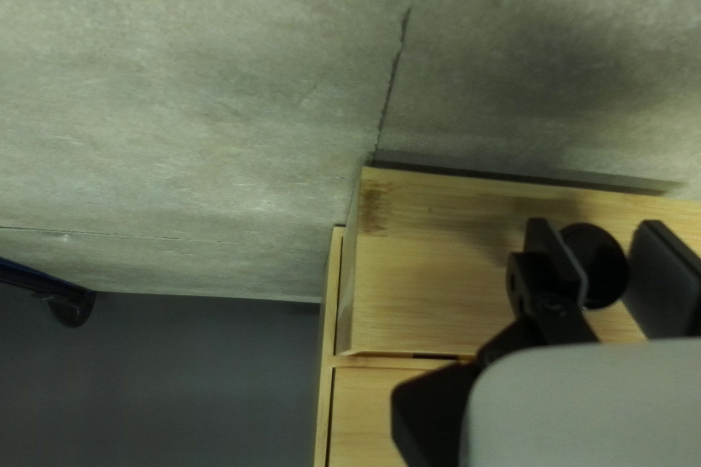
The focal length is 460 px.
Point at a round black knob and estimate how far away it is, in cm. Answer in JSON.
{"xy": [598, 266], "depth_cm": 15.6}
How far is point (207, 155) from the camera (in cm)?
20.2
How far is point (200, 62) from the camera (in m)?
0.140
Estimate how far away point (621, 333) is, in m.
0.182
